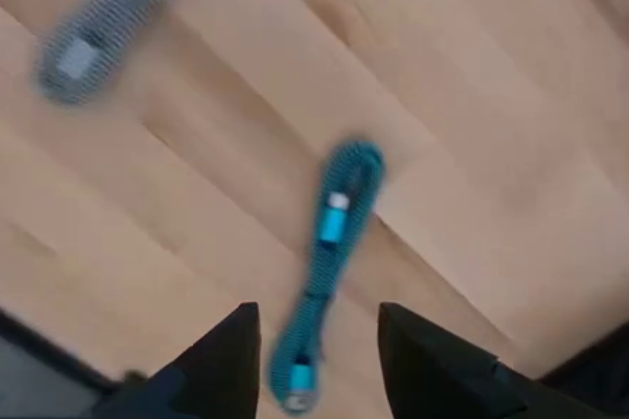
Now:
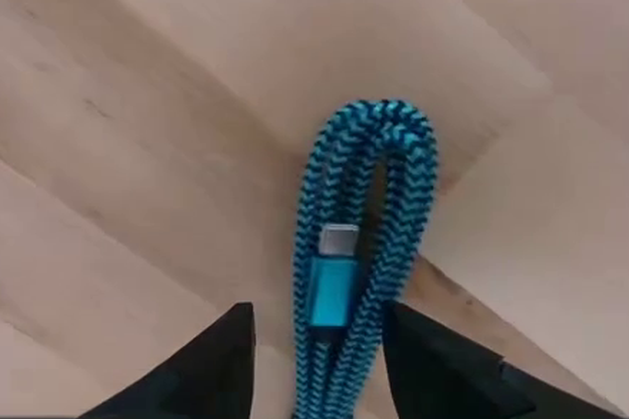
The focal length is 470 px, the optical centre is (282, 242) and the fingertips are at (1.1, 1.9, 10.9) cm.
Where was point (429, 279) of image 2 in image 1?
[377, 224]
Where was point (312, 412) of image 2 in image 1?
[316, 286]
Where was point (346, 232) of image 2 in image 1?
[342, 198]
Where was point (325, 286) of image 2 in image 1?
[330, 222]
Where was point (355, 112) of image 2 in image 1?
[352, 150]
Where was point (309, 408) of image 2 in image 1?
[315, 284]
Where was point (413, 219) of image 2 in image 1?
[373, 194]
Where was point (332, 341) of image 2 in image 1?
[330, 247]
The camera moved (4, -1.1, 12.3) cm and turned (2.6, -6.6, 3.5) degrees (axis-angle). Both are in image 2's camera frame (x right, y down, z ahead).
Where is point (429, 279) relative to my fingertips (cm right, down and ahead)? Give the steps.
Match in image 1: (377, 224)
Lens distortion: small
Without the rotation = (377, 224) rotated by (-2.6, 6.6, -3.5) degrees = (434, 237)
Parallax in y = 237 - 279 = -42 px
Pixels from centre = 237 - 242 = -5 px
Depth = (focal length · move down - pixels from centre · move ahead) / parallax = (470 · (-1.1) - (-5) · 12.3) / (-42) = (-517 - (-61.5)) / (-42) = -455.5 / (-42) = 10.8 cm
Right of the camera = (x - centre x) · depth / focal length = (429 - 282) · 10.8 / 470 = 3.4 cm
Down from the camera = (y - centre y) · depth / focal length = (279 - 242) · 10.8 / 470 = 0.9 cm
Offset = (right, down, depth) - fingertips = (3.4, 0.9, 10.8) - (1.1, 1.9, 10.9) = (2.3, -1.0, -0.1) cm
Is that point where the fingertips would close? maybe
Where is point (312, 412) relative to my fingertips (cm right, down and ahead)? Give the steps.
Match in image 1: (316, 286)
Lens distortion: small
Without the rotation = (316, 286) rotated by (-2.6, 6.6, -3.5) degrees = (375, 305)
Parallax in y = 305 - 412 = -107 px
Pixels from centre = 305 - 242 = 63 px
Depth = (focal length · move down - pixels from centre · move ahead) / parallax = (470 · (-1.1) - 63 · 12.3) / (-107) = (-517 - 774.9) / (-107) = -1291.9 / (-107) = 12.1 cm
Right of the camera = (x - centre x) · depth / focal length = (312 - 282) · 12.1 / 470 = 0.8 cm
Down from the camera = (y - centre y) · depth / focal length = (412 - 242) · 12.1 / 470 = 4.4 cm
Offset = (right, down, depth) - fingertips = (0.8, 4.4, 12.1) - (1.1, 1.9, 10.9) = (-0.3, 2.5, 1.2) cm
Is that point where the fingertips would close? no
